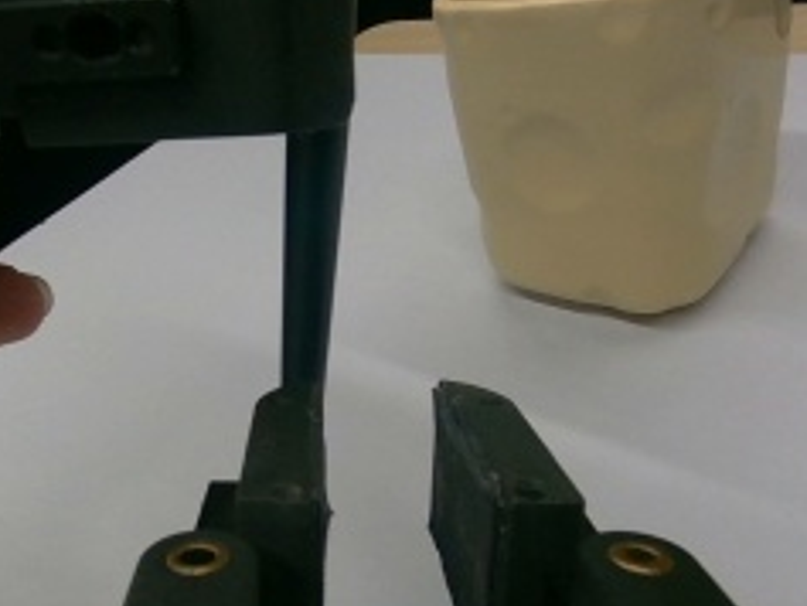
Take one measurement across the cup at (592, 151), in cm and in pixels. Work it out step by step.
Real size ≈ 9.7 cm
Endpoints: (464, 151), (774, 151)
Size in the image = 774 − 464 = 310 px
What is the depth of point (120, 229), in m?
0.451
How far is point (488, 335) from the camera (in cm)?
27.4
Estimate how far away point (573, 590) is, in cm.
7.2
